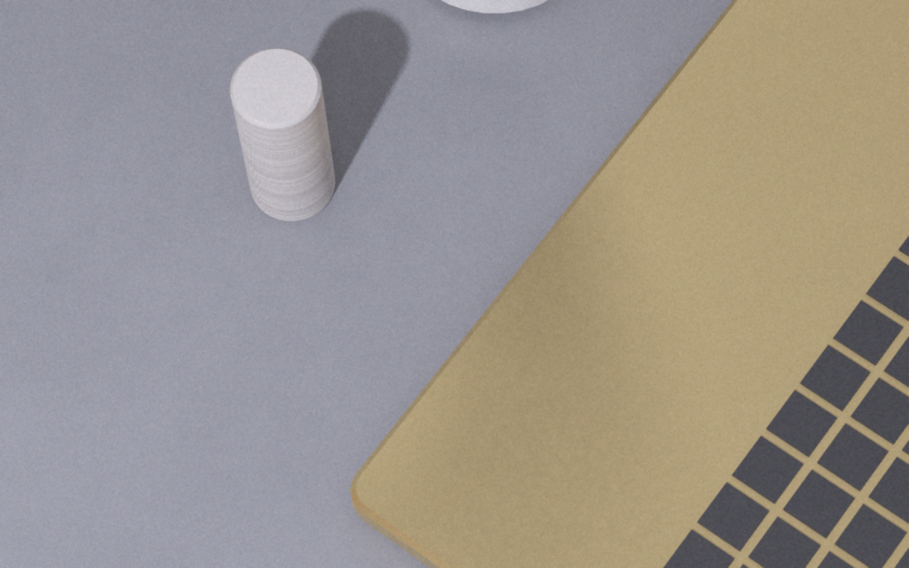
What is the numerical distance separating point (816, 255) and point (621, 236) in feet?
0.207

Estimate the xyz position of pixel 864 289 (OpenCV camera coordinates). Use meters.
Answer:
(0.131, 0.002, 0.870)

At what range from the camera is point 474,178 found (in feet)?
2.959

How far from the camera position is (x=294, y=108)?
836 mm

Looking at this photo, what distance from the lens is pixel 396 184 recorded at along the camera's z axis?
0.902m

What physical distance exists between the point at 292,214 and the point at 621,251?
0.109 meters

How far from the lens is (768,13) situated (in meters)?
0.911

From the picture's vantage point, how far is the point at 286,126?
0.834 metres

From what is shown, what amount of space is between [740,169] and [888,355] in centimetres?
7.9

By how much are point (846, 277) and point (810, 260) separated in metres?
0.013

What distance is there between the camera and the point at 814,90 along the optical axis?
0.899 meters

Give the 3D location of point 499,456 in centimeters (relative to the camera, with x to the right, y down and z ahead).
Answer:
(1.4, 5.4, 85.0)

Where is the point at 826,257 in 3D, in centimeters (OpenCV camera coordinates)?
(12.0, -0.9, 87.4)

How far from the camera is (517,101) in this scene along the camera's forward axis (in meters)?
0.913

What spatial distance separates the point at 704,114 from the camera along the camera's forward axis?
89.6cm

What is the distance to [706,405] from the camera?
2.805ft

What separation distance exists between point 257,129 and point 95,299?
0.302ft

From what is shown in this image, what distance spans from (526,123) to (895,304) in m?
0.138
